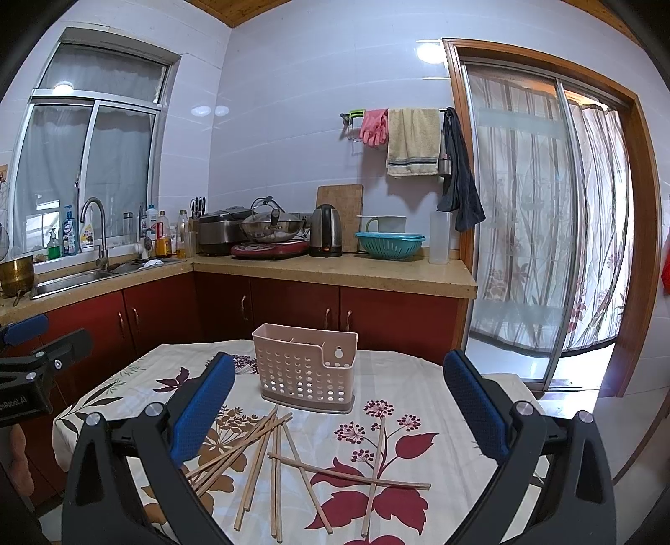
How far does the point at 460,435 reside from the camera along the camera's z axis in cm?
34.9

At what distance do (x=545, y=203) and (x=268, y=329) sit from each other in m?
1.509

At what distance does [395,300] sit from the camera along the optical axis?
728mm

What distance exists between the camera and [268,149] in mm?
1408

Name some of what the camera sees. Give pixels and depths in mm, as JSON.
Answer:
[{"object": "curtained sliding door", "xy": [540, 235], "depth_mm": 1085}, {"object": "table", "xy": [419, 373], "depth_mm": 560}, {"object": "holder", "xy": [308, 369], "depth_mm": 418}]

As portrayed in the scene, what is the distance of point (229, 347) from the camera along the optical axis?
685mm

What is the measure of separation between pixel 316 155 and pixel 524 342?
1.635 metres

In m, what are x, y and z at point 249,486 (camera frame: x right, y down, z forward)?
(-0.120, 0.278, 0.254)

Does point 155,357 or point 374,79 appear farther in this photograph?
point 374,79

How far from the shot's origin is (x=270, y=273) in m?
0.859

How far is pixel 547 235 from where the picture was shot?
3.484 feet

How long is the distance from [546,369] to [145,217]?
8.533ft

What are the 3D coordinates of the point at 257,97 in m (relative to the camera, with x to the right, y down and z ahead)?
(-0.549, -1.271, 1.363)

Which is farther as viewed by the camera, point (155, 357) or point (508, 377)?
point (155, 357)

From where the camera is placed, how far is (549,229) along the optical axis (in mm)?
1051

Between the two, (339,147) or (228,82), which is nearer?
(339,147)

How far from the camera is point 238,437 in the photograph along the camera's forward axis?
352 millimetres

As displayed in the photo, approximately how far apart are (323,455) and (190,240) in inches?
48.22
